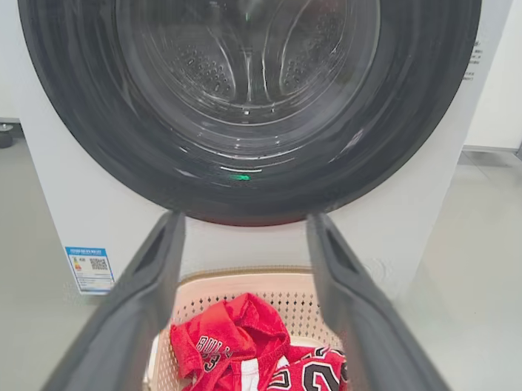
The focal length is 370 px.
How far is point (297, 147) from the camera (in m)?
0.46
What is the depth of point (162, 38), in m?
0.42
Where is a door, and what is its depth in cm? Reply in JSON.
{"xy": [249, 52], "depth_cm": 43.7}
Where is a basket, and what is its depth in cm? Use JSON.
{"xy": [223, 277], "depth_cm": 50.1}
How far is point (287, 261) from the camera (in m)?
0.55
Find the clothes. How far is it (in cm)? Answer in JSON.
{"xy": [253, 369], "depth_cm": 43.3}
